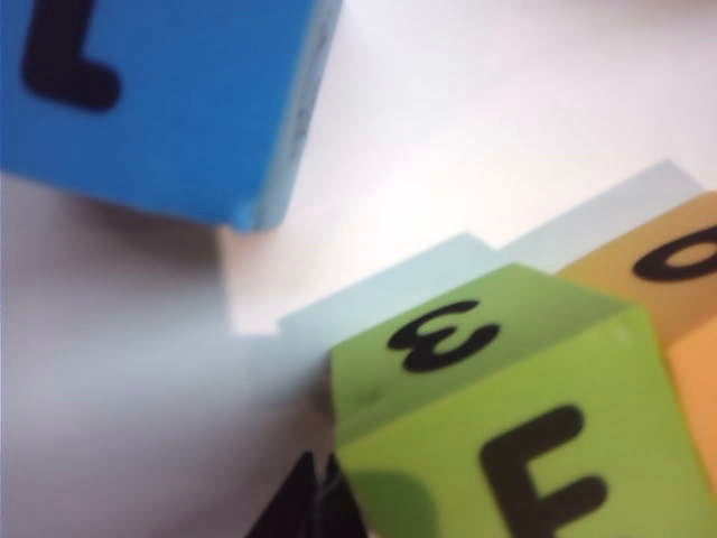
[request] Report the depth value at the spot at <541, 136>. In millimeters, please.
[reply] Around 121 mm.
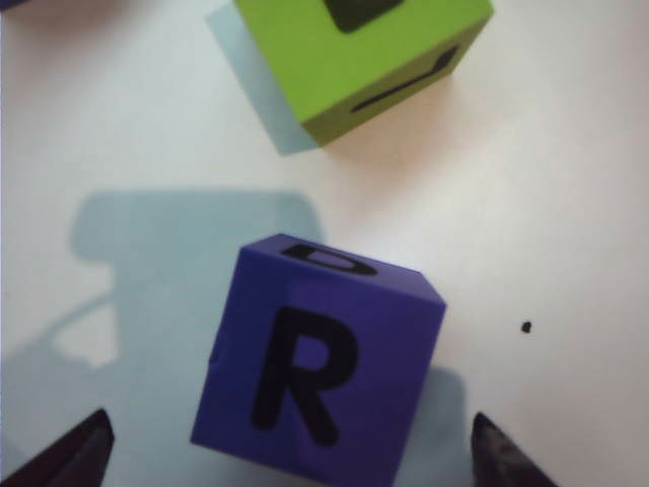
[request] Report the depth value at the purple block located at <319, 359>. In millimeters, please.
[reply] Around 114 mm.
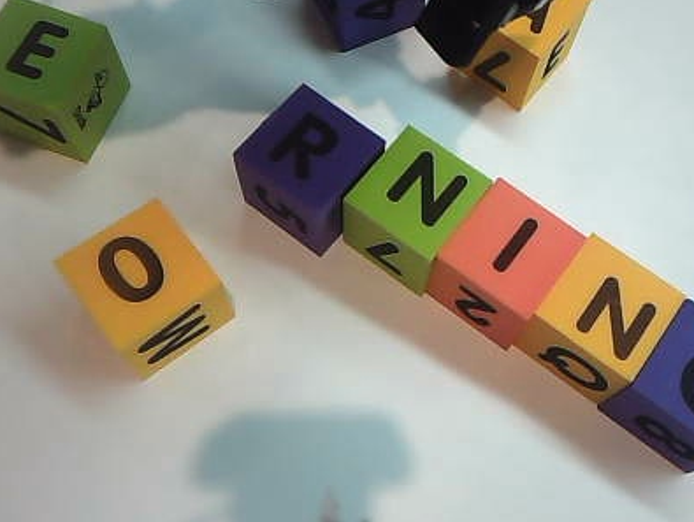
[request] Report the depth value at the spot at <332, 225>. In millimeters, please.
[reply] Around 380 mm.
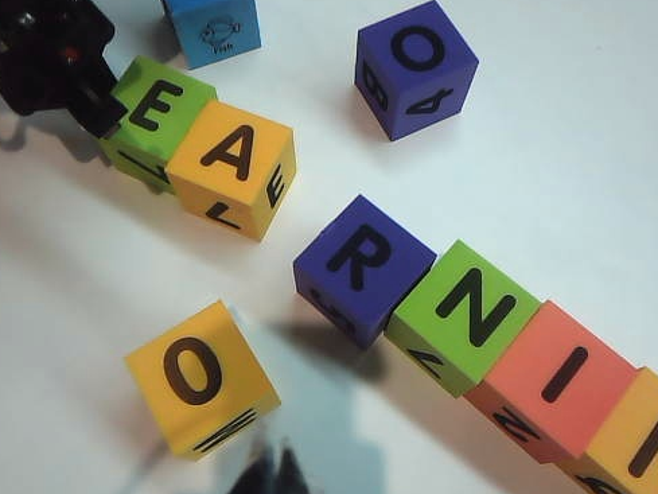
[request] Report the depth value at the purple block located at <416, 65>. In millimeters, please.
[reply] Around 338 mm.
